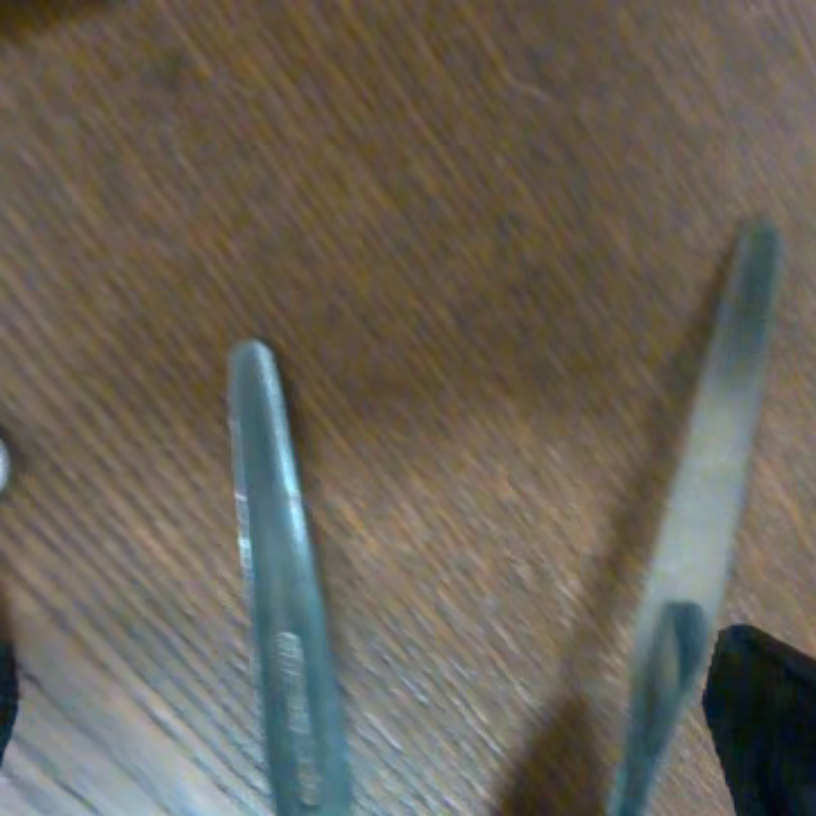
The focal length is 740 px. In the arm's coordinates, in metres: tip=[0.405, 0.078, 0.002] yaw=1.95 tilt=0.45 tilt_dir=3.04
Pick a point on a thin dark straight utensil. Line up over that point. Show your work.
Thin dark straight utensil: at (309, 783)
Spot straight below the gripper: (336, 630)
Gap right in the image ~ -0.004 m
Gap up in the image ~ -0.023 m
Image right, in the arm's axes = (cos(yaw), sin(yaw)) = (cos(1.95), sin(1.95)) = (-0.370, 0.929)
Image up, in the arm's axes = (-sin(yaw), cos(yaw)) = (-0.929, -0.370)
Move = gap right * image right + gap up * image up = -0.004 * (-0.370, 0.929) + (-0.023) * (-0.929, -0.370) = (0.023, 0.005) m
Target = tip + move = (0.405, 0.078) + (0.023, 0.005) = (0.428, 0.083) m
Length of the move = sqrt(0.023**2 + 0.005**2) = 0.024 m
Lined up already (within 0.02 m)? 0.024 >= 0.02, so no
